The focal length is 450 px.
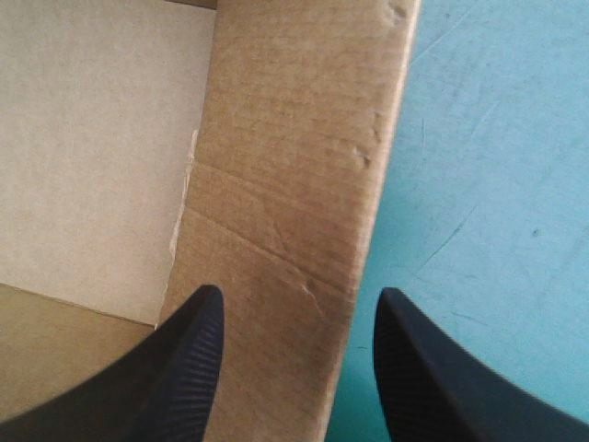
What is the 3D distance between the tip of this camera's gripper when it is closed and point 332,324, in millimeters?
13

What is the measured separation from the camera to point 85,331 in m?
0.243

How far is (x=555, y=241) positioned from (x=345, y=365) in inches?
4.89

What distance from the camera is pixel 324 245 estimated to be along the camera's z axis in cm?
13.5

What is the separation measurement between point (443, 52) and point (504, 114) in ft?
0.139

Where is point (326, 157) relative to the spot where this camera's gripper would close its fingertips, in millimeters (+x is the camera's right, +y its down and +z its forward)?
(9, -45, 15)

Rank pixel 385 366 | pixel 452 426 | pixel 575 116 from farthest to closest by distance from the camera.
pixel 575 116
pixel 385 366
pixel 452 426

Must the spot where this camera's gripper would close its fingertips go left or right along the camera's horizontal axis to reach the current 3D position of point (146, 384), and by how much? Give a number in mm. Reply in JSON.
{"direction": "left", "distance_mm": 25}

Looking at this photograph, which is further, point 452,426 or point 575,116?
point 575,116

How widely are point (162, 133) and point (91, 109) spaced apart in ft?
0.134

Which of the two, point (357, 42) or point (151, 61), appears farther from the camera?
point (151, 61)

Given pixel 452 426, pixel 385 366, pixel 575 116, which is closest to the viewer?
pixel 452 426

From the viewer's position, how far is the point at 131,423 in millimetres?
62

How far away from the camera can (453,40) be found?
0.223 m

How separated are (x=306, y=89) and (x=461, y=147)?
0.371 ft

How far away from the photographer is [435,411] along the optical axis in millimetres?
76

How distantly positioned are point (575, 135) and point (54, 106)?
0.874 ft

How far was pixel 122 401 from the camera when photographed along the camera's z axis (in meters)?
0.069

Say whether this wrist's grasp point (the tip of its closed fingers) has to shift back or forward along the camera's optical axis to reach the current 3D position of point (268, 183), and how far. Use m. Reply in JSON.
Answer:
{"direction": "forward", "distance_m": 0.037}

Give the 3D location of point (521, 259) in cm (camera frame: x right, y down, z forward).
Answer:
(11.4, 3.0, 22.9)

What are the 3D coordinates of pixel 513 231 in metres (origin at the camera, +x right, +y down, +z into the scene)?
(0.110, 0.016, 0.228)

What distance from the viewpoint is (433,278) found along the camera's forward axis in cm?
23.6

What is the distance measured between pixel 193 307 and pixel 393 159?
15.5 cm

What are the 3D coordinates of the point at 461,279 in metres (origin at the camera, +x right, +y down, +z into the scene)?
(0.086, 0.041, 0.234)

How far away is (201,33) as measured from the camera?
9.25 inches

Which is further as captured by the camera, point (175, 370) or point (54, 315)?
point (54, 315)

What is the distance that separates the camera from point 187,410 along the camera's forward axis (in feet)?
0.293
